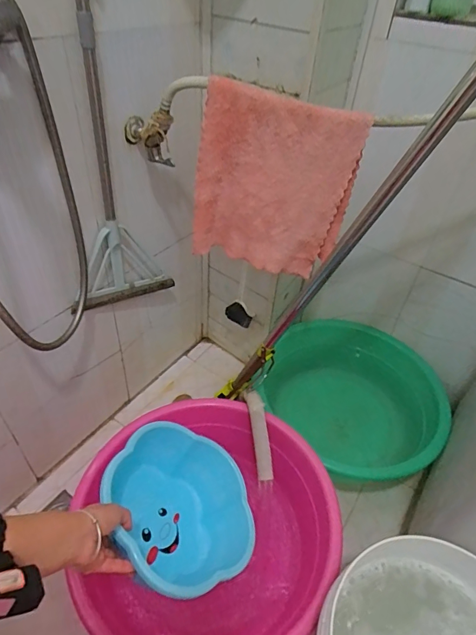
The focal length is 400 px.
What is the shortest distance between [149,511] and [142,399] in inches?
20.38

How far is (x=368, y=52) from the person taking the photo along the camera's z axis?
0.843m

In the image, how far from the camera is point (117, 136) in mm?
749

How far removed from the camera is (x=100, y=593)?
738 mm

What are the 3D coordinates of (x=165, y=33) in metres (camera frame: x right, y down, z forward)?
(-0.139, -0.545, 0.776)

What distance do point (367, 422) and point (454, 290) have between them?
417 millimetres

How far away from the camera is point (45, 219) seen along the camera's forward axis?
0.670 m

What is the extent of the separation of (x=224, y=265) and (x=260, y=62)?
1.729 ft

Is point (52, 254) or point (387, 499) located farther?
point (387, 499)

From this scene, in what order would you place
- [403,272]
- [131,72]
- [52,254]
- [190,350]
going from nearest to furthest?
[52,254] → [131,72] → [403,272] → [190,350]

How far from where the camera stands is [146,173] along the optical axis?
2.828 feet

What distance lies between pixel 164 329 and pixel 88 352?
271mm

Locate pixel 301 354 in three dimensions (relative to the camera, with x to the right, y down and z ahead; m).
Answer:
(0.185, 0.109, 1.187)

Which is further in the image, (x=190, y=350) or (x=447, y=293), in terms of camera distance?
(x=190, y=350)

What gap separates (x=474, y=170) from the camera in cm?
86.9

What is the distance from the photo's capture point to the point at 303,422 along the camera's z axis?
1.178 meters

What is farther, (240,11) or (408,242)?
(408,242)

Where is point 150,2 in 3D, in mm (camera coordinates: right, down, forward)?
(-152, -544, 700)

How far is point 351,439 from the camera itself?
3.685ft

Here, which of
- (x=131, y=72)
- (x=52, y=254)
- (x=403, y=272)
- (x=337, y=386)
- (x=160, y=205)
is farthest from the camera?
(x=337, y=386)

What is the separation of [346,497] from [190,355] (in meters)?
0.612

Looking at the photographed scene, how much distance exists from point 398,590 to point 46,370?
0.742 meters

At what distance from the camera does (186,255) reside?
42.71 inches
